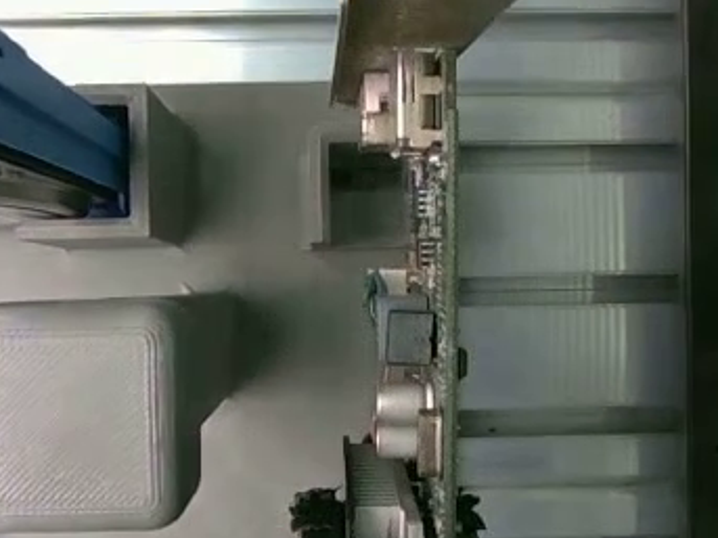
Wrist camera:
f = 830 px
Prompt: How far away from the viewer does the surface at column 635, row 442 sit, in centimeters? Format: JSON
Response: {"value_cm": 25.0}

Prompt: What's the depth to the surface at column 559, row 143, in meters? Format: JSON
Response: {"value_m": 0.249}

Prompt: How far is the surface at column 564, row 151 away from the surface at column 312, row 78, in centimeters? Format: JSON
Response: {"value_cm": 7.9}

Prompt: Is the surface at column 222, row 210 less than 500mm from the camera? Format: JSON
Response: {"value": true}

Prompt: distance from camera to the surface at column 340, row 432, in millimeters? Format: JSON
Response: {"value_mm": 242}

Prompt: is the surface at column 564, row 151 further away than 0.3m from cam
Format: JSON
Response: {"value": false}

